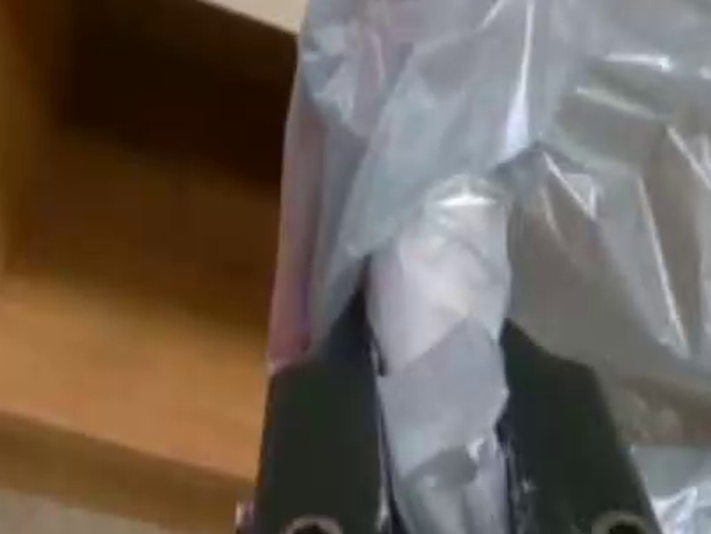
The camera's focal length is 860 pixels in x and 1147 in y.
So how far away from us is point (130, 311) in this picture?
20 inches.

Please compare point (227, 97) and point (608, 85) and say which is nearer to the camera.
Point (608, 85).

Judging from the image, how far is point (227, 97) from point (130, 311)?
7 inches.

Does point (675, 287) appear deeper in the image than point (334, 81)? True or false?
True.

